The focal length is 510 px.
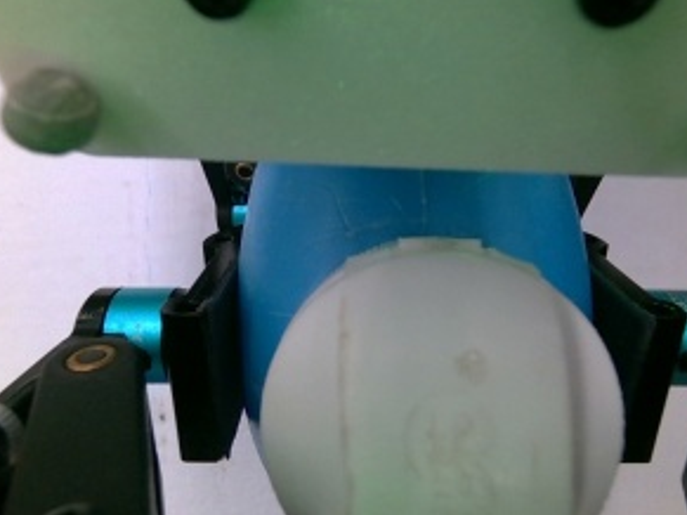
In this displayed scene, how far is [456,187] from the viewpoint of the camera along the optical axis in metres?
0.075

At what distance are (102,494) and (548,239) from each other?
68 mm

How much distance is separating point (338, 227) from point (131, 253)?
0.750 ft

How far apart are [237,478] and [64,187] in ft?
0.595

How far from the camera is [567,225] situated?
8.3cm

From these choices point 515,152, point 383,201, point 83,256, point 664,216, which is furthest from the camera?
point 83,256

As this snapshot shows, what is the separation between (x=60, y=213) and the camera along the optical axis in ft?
0.910

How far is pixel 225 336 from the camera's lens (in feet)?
0.277

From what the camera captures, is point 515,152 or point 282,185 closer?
point 515,152

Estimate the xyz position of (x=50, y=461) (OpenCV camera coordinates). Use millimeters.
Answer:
(-31, 22, 55)

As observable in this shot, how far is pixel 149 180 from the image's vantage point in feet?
0.898

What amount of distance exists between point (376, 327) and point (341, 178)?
2.7cm

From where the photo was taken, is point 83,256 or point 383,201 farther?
point 83,256

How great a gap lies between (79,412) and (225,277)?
0.108 feet

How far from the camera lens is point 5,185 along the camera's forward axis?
10.99 inches

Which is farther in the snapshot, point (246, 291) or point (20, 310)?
point (20, 310)

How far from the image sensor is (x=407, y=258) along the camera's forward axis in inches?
2.65

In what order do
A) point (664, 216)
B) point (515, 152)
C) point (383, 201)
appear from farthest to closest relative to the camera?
1. point (664, 216)
2. point (383, 201)
3. point (515, 152)

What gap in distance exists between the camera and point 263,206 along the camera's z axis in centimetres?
8.6

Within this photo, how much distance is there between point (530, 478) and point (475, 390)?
1.0cm

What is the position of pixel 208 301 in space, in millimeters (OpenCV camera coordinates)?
(-21, 7, 80)

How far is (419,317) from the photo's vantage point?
0.198 feet

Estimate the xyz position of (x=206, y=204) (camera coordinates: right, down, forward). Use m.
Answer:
(-0.072, -0.028, 0.272)
